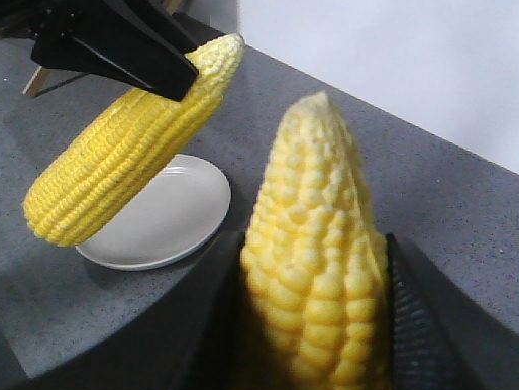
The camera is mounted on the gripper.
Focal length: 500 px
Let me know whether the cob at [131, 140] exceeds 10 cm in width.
nope
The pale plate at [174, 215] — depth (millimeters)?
roughly 679 mm
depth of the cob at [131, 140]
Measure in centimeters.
roughly 29.8 cm
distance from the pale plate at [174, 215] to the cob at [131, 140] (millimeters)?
roughly 403 mm
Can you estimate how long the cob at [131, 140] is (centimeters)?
roughly 17.5 cm
